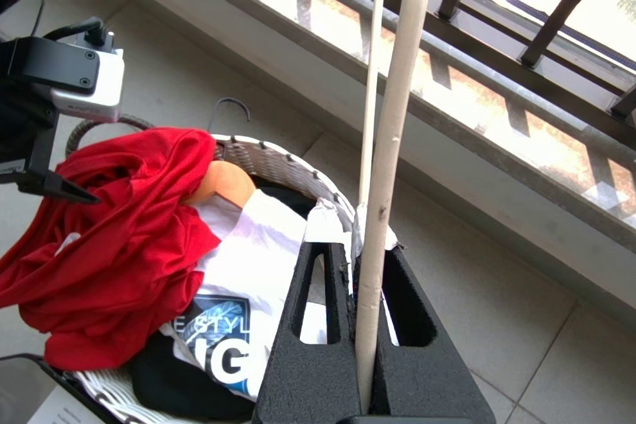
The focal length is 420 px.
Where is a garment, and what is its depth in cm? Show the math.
Location: (99, 291)
Edge pixels: (47, 331), (205, 131)
Apparent span = √((205 − 47)² + (331 − 131)²) = 255 px
Real span ≈ 26.7 cm
Distance from the camera = focal length × real span / apparent span = 420 × 26.7 / 255 = 44.0 cm
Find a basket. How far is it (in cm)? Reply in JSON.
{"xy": [259, 156], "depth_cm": 53.4}
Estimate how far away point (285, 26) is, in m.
0.659
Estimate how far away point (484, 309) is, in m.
0.778
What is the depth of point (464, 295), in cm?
78.7
